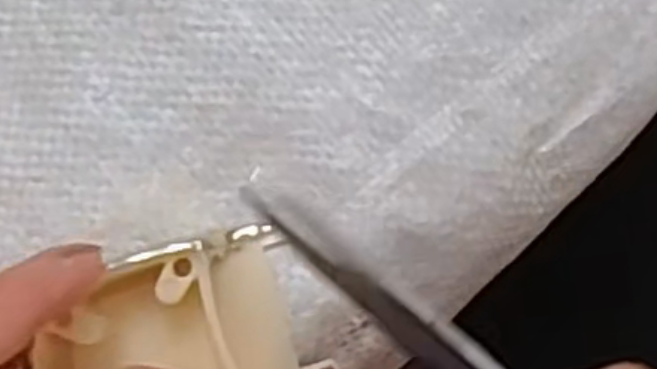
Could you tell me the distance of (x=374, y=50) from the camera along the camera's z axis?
0.850 ft

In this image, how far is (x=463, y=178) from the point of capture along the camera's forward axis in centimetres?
25.3

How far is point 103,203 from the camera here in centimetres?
26.1

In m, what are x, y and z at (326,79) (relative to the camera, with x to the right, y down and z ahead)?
(0.000, -0.027, 0.259)

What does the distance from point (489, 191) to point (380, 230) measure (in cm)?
3.0

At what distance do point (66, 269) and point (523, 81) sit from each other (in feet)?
0.400

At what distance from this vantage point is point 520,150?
0.837 feet

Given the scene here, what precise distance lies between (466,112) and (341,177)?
36 millimetres

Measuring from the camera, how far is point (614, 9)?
0.830 feet

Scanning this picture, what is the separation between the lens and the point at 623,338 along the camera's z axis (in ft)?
1.540

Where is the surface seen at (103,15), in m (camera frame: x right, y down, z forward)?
(-0.060, -0.045, 0.268)

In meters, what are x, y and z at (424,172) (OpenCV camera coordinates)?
(0.025, -0.003, 0.253)

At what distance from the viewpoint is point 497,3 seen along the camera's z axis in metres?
0.257

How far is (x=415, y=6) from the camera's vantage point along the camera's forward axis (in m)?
0.260

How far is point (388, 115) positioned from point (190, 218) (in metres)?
0.058

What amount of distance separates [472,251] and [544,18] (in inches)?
2.48

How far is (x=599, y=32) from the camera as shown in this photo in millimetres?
253
